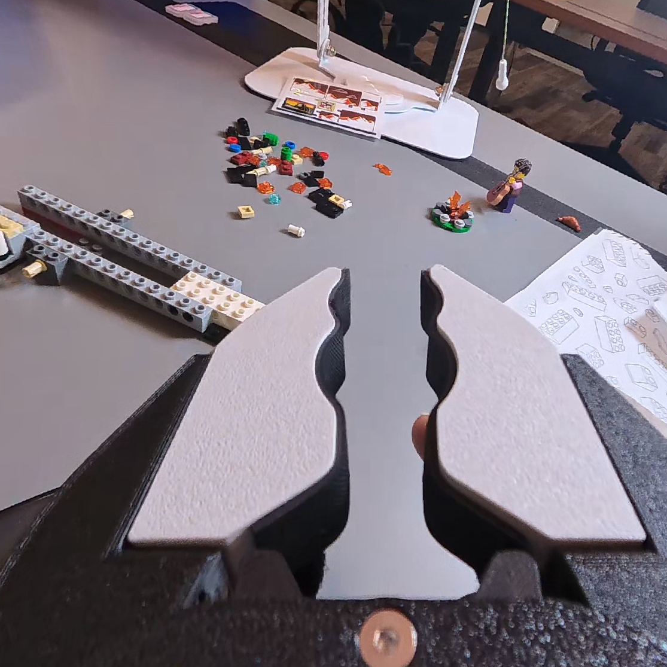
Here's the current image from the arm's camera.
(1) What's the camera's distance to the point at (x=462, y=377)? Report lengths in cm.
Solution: 8.8 centimetres
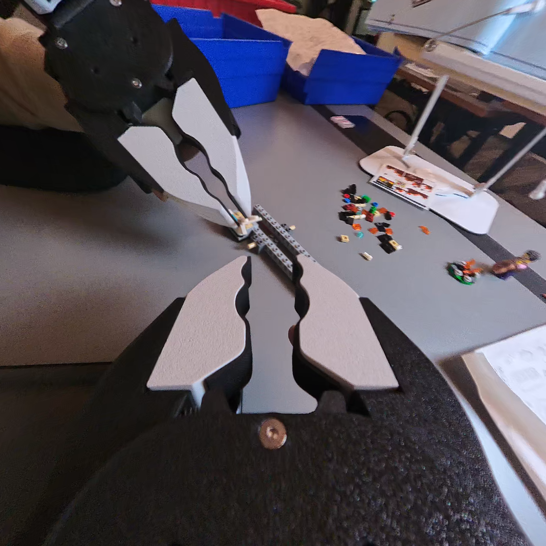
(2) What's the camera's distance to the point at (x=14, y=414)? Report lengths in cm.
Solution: 12.7 centimetres
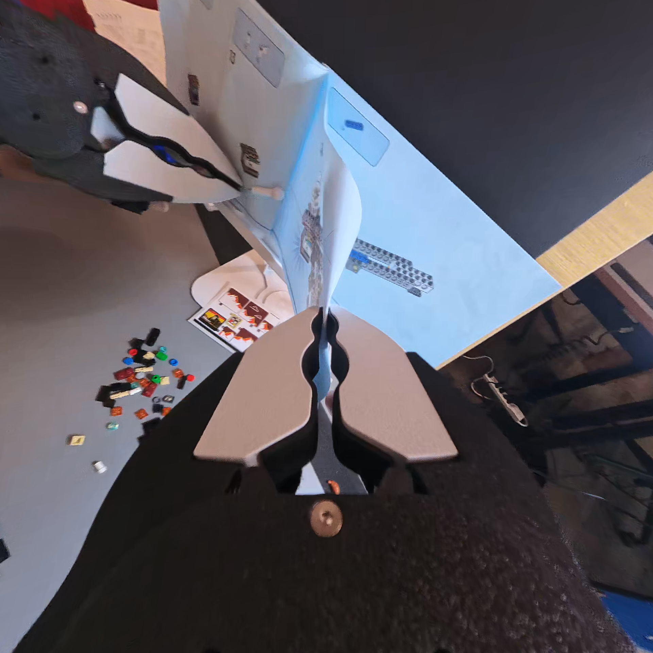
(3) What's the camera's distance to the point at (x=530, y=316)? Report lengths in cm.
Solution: 182.4 centimetres
